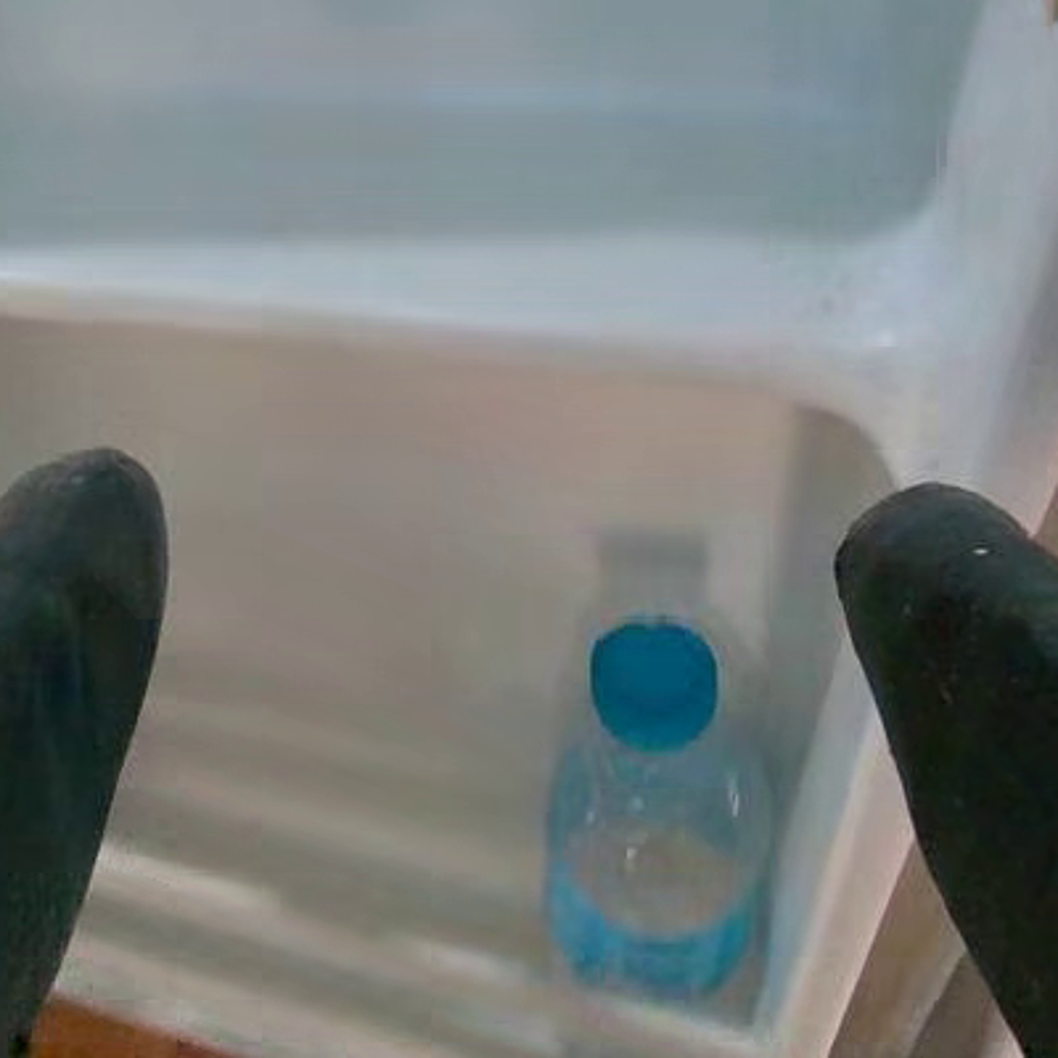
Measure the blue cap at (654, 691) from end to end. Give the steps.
Physical size ≈ 3.0 cm
Endpoints: (654, 620), (654, 749)
Size in the image = 749 - 620 = 129 px
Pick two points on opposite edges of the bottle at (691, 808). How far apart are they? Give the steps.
Physical size ≈ 5.5 cm
Endpoints: (551, 803), (768, 811)
Size in the image = sqrt((768 - 551)^2 + (811 - 803)^2) = 217 px
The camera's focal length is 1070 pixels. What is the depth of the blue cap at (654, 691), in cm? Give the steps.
Depth = focal length * physical size / size in the image = 1070 * 3.0 / 129 = 24.9 cm
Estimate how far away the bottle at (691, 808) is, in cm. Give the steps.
Depth = focal length * physical size / size in the image = 1070 * 5.5 / 217 = 27.1 cm
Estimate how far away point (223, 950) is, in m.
0.344
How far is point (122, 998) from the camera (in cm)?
36.9
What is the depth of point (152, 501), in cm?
9.8
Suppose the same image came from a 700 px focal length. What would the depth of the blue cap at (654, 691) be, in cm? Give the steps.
Depth = focal length * physical size / size in the image = 700 * 3.0 / 129 = 16.3 cm
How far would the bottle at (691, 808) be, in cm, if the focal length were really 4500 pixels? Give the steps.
Depth = focal length * physical size / size in the image = 4500 * 5.5 / 217 = 114.1 cm
